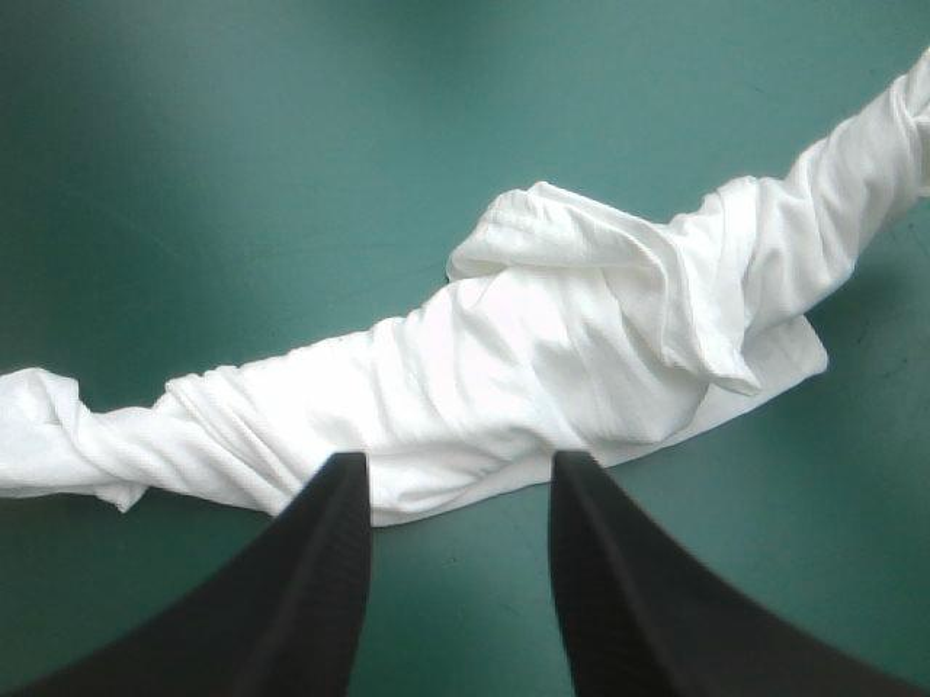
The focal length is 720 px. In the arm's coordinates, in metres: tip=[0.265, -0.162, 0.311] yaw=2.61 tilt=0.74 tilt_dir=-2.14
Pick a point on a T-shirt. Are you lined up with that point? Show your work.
T-shirt: at (552, 350)
Going straight down, the gripper lands at: (451, 564)
Offset right in the image ~ 0.047 m
Offset up in the image ~ 0.088 m
Image right, in the arm's axes = (cos(yaw), sin(yaw)) = (cos(2.61), sin(2.61)) = (-0.862, 0.507)
Image up, in the arm's axes = (-sin(yaw), cos(yaw)) = (-0.507, -0.862)
Move = offset right * image right + offset up * image up = 0.047 * (-0.862, 0.507) + 0.088 * (-0.507, -0.862) = (-0.085, -0.052) m
New position = tip + move = (0.265, -0.162) + (-0.085, -0.052) = (0.180, -0.214) m
Distance to move = sqrt((-0.085)**2 + (-0.052)**2) = 0.100 m
Lined up (within 0.02 m)? 0.100 >= 0.02, so no
